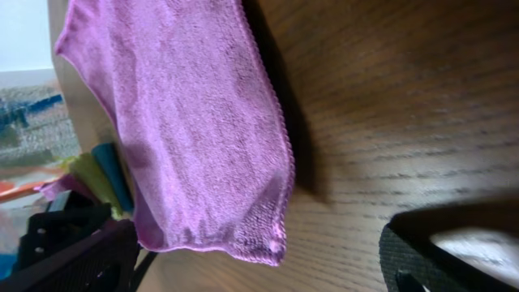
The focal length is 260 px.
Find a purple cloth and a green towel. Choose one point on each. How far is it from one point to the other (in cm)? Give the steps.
Purple cloth: pixel (163, 55), depth ≈ 19.0 cm
Green towel: pixel (87, 173), depth ≈ 40.2 cm
Gap across the image ≈ 22.2 cm
Depth gap = 40.2 - 19.0 = 21.2 cm
Total distance = √(gap across the image² + depth gap²) = √(22.2² + 21.2²) = 30.7 cm
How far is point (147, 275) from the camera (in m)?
0.52
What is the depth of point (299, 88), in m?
0.11
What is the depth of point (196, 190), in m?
0.21
